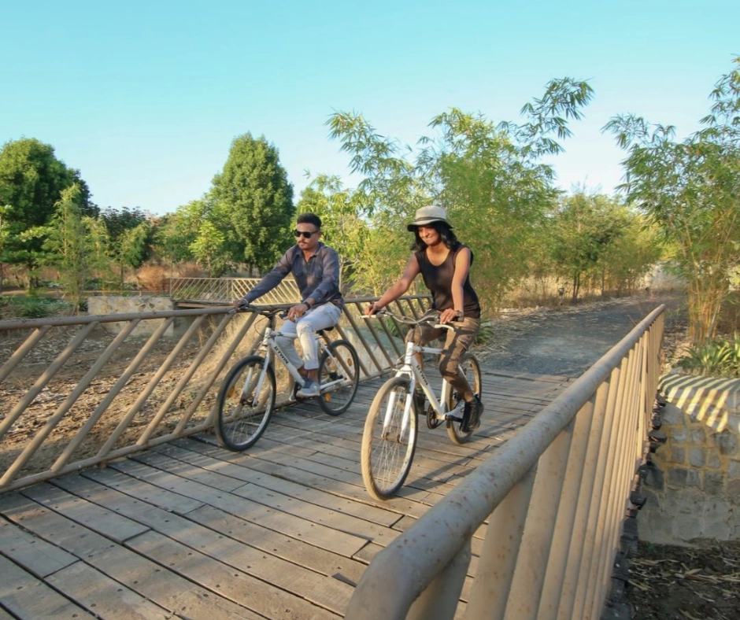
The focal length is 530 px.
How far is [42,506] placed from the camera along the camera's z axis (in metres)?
2.60

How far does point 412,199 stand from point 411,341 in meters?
5.96

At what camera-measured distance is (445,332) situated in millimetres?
3434

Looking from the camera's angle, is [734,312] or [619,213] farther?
[619,213]

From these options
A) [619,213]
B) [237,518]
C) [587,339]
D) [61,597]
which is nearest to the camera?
[61,597]

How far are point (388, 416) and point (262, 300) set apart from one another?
1724 cm

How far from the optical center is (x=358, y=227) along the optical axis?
33.7ft

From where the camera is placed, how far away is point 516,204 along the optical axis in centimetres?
875

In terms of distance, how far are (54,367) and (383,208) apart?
678cm

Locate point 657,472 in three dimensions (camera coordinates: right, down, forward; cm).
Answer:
(352, 199, 643)

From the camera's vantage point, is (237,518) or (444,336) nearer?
(237,518)

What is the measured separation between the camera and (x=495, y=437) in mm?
3984

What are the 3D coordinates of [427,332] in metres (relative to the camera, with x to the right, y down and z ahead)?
(0.35, 0.14, 3.24)

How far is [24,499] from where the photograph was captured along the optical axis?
2.67 metres

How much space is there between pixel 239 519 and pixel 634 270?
54.3ft

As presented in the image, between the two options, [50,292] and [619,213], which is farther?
[50,292]

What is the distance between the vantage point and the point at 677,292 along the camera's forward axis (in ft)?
34.8

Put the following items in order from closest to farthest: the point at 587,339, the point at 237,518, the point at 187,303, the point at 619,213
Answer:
the point at 237,518
the point at 587,339
the point at 619,213
the point at 187,303

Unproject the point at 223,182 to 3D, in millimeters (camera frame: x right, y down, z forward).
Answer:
(-8108, -7021, 29031)

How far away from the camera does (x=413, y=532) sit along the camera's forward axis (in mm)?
568

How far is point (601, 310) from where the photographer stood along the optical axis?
1398 centimetres

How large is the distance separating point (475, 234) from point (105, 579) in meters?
7.26

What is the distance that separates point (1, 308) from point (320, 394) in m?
17.1
